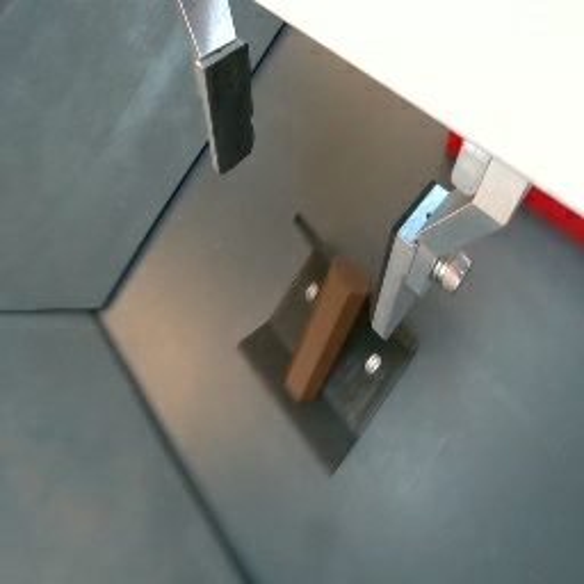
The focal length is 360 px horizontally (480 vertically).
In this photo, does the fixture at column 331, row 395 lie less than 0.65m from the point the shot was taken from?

Yes.

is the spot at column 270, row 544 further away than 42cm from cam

No.

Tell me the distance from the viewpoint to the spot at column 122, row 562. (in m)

Roughly 0.311m.

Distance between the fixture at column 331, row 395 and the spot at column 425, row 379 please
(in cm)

Roughly 8.2cm.

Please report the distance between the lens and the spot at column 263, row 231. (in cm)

Roughly 37.8cm.

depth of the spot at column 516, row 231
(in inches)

Roughly 11.9in.

